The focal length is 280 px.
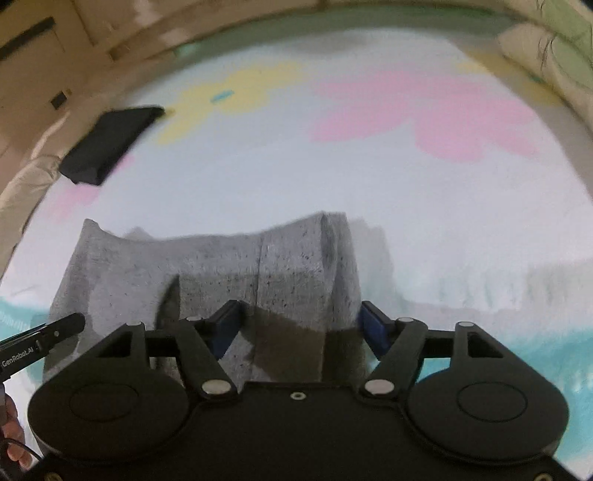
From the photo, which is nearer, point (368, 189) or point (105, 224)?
point (368, 189)

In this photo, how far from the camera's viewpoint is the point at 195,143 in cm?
36.7

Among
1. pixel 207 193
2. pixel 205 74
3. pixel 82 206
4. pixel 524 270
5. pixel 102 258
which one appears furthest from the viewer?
pixel 205 74

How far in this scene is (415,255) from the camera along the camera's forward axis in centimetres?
19.1

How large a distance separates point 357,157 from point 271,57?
0.469 m

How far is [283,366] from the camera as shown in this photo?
0.137 metres

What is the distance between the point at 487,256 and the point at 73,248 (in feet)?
1.651

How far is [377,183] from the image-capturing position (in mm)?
238

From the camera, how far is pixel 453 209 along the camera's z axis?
20.3 cm

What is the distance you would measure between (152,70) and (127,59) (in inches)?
12.58

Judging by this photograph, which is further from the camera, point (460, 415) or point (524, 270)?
point (524, 270)

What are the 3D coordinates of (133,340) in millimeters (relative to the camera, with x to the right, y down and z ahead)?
(-56, 30, 75)

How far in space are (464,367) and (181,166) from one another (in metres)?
0.379

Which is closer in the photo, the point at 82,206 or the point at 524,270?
the point at 524,270

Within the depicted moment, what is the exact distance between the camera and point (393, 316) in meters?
0.169

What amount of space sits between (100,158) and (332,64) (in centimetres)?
48.3

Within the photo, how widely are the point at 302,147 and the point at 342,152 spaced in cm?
4.9

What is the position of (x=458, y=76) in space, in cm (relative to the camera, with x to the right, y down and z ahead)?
(25.3, -28.2, 33.2)

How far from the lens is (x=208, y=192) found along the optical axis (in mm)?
290

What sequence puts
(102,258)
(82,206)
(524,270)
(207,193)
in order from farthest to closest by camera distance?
1. (82,206)
2. (207,193)
3. (102,258)
4. (524,270)

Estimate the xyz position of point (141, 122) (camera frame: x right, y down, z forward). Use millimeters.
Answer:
(-331, -262, 453)

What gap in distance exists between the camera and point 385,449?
0.040 meters

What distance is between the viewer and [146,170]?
36.7cm
